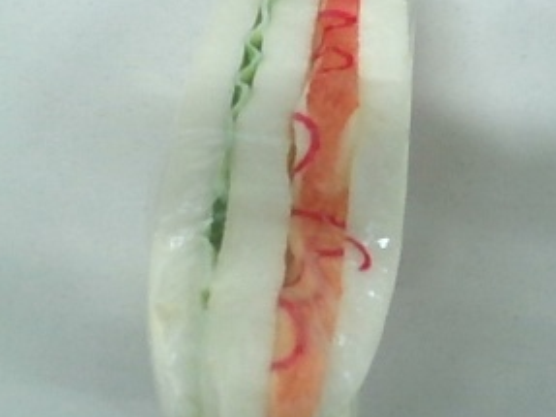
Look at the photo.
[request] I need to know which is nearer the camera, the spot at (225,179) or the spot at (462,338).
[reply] spot at (225,179)
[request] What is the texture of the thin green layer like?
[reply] Wavy and ruffled
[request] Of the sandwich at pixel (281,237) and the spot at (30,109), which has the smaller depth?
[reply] sandwich at pixel (281,237)
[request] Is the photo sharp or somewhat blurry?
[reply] Somewhat blurry
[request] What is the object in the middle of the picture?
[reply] A wrapped sandwich
